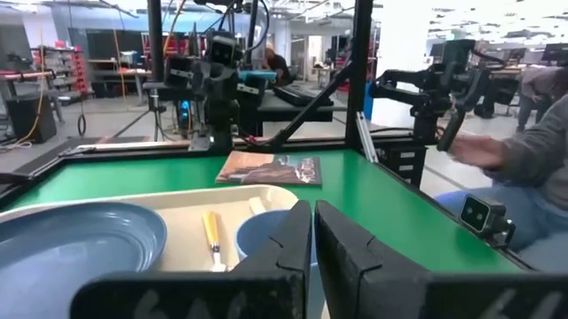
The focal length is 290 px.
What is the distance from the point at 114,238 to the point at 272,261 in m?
0.482

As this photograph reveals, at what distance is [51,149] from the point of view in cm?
280.6

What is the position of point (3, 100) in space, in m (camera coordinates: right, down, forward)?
(-3.320, -0.721, 3.335)

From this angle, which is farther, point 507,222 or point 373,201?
point 373,201

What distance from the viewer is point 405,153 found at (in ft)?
3.404

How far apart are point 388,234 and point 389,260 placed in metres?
0.464

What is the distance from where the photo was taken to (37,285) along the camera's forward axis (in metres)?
0.360

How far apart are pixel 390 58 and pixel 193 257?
166.21 inches

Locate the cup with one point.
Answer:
(262, 232)

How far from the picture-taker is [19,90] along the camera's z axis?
3465 mm

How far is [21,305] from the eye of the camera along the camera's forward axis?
332 mm

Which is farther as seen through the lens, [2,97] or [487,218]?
[2,97]

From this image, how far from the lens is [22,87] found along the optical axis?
351.7 cm

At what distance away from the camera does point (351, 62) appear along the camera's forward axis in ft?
2.518

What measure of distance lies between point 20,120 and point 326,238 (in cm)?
460.1

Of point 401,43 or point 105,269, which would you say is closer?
point 105,269

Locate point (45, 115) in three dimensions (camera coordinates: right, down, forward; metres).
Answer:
(-3.015, -0.582, 3.555)

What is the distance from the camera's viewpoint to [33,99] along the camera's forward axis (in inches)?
134.74
